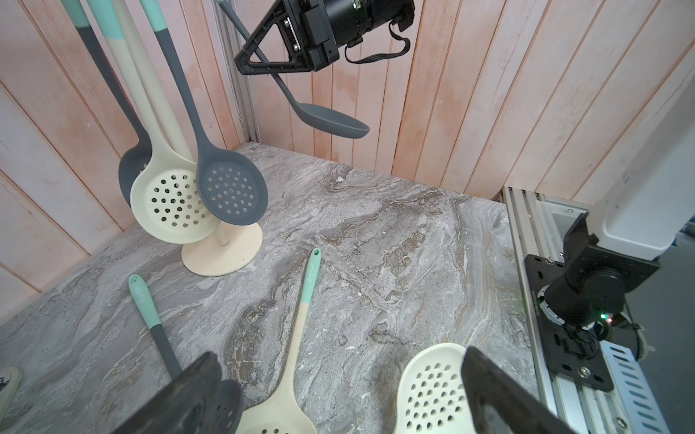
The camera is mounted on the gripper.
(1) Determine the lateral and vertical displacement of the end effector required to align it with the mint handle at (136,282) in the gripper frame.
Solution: Left by 314 mm, then down by 158 mm
